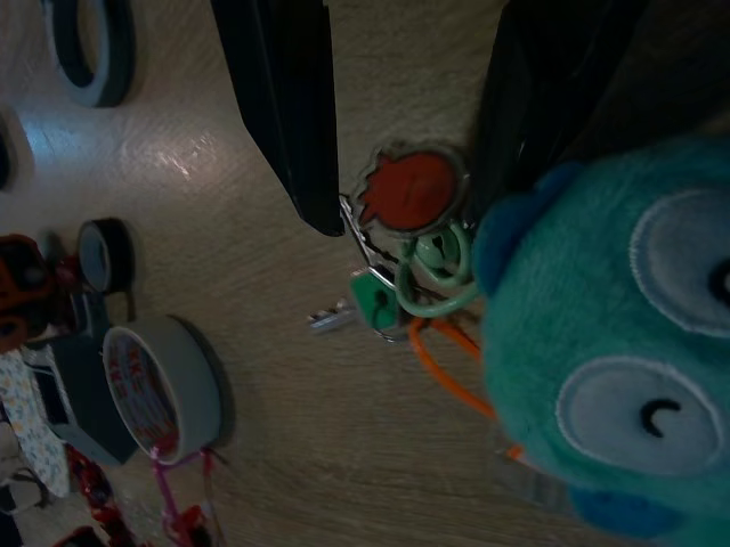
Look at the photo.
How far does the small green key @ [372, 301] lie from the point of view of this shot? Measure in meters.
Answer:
I'd estimate 0.150 m.
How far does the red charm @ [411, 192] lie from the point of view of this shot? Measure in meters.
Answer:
I'd estimate 0.126 m.
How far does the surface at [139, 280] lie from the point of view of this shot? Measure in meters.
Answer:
I'd estimate 0.271 m.
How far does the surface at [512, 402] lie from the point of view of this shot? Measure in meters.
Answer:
I'd estimate 0.085 m.
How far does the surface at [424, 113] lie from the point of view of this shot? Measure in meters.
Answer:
I'd estimate 0.128 m.
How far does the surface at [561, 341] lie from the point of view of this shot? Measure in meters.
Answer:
I'd estimate 0.075 m.
